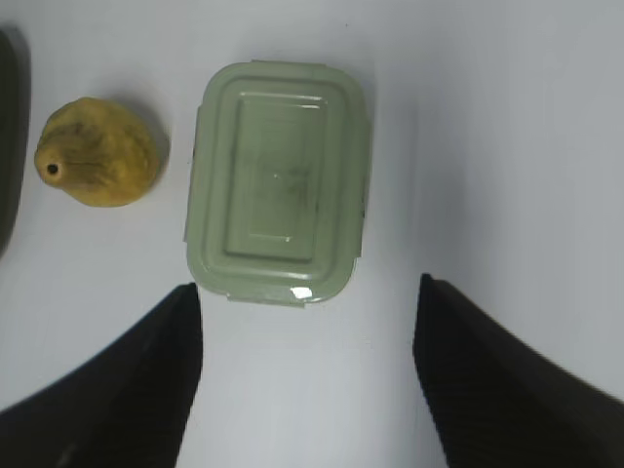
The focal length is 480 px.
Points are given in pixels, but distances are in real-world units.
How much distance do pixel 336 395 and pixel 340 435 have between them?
2.6 centimetres

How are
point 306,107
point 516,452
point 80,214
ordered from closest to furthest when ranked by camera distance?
point 516,452 < point 306,107 < point 80,214

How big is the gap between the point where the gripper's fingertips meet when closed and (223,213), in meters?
0.170

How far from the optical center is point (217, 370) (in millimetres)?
333

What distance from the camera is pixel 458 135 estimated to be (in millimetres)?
334

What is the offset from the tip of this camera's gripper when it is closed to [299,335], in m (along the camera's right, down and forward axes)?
(-0.009, 0.058, 0.210)

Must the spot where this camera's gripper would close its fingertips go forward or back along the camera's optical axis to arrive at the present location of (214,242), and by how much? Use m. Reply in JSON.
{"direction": "forward", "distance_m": 0.158}

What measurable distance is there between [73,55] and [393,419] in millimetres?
347

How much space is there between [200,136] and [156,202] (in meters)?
0.082

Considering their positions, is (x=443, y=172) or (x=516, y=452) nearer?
(x=516, y=452)

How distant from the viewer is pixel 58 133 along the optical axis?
0.283 m

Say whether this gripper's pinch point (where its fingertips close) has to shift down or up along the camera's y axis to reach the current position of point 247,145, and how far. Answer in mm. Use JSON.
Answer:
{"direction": "up", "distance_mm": 67}

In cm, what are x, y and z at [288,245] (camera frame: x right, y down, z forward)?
(-1.5, 1.7, 27.7)

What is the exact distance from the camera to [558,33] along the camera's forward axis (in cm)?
33.5

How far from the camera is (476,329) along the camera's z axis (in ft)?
0.305

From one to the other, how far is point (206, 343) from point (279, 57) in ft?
0.691

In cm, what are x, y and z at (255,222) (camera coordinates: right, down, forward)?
(-3.4, 0.4, 27.9)

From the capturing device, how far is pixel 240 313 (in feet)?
1.099

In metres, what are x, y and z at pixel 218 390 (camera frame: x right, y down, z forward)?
(-0.066, 0.121, 0.332)

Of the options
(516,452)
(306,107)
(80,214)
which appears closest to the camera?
(516,452)

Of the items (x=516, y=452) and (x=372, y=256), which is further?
(x=372, y=256)

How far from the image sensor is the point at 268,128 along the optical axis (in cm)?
28.3

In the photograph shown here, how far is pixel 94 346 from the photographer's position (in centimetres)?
34.0

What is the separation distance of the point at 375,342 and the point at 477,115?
0.172 m

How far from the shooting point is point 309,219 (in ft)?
0.908

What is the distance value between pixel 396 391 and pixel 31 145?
1.028 ft
